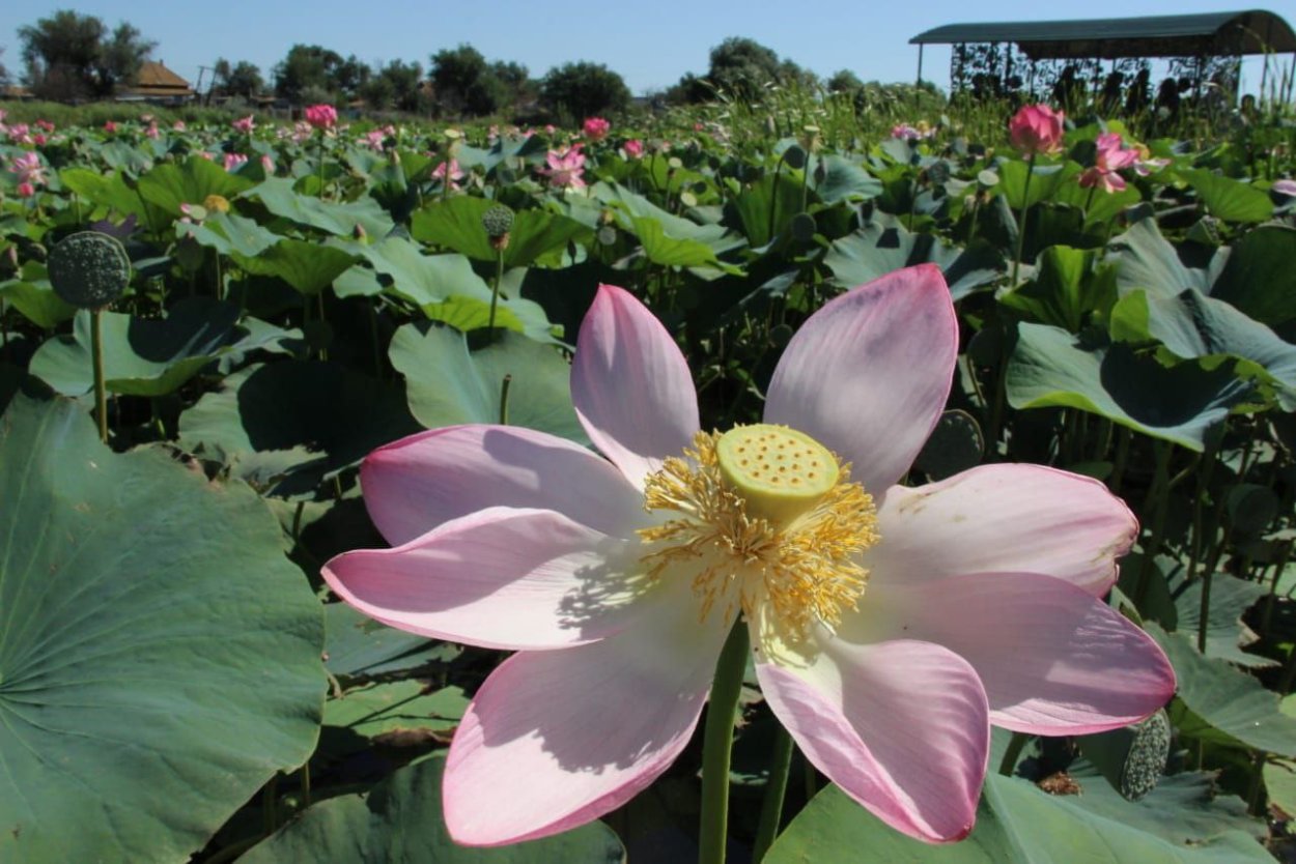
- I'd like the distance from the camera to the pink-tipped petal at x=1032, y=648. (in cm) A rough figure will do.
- The depth is 36 centimetres.
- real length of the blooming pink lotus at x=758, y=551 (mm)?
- It's 225 millimetres long.
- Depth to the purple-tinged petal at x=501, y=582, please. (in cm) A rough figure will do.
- I'd say 39 centimetres.
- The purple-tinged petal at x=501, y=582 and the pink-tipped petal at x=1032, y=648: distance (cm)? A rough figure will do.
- Roughly 14 centimetres in a straight line.
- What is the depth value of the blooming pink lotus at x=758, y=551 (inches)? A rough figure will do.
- Approximately 16 inches.
